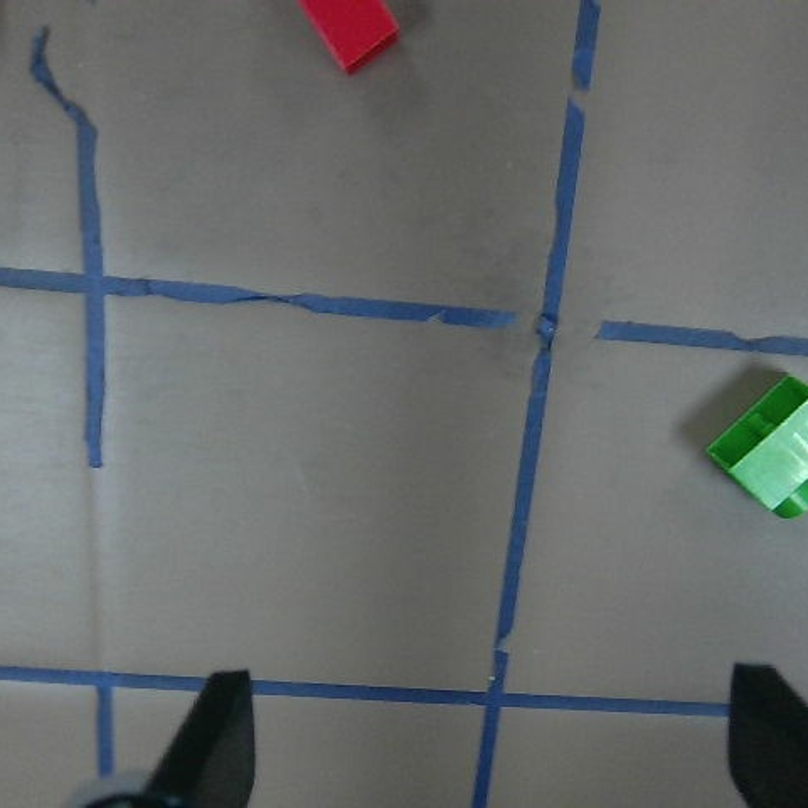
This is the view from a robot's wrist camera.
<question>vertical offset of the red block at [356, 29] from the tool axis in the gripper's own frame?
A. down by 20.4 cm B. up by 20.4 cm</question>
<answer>B. up by 20.4 cm</answer>
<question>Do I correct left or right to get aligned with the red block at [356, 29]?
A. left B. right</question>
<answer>A. left</answer>
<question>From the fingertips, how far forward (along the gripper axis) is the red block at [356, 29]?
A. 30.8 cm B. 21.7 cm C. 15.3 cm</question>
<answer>B. 21.7 cm</answer>
